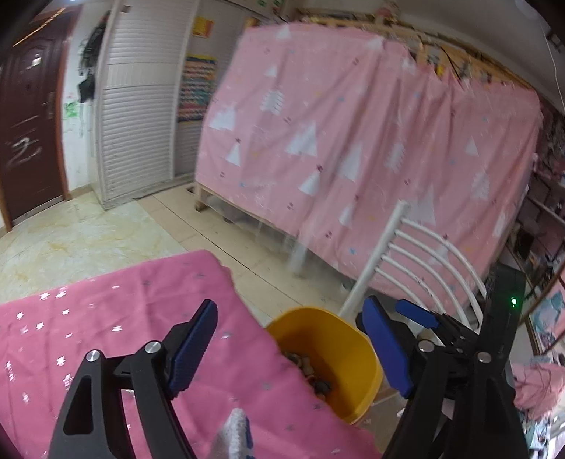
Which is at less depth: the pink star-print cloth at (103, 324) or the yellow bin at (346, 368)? pink star-print cloth
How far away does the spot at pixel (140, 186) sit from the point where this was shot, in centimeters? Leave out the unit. 172.9
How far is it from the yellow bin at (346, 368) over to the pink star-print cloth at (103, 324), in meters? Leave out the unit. 0.453
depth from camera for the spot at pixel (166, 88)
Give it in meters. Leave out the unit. 1.441
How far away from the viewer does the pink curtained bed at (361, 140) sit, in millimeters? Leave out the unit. 1024
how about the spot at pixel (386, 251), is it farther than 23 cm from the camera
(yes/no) Yes.
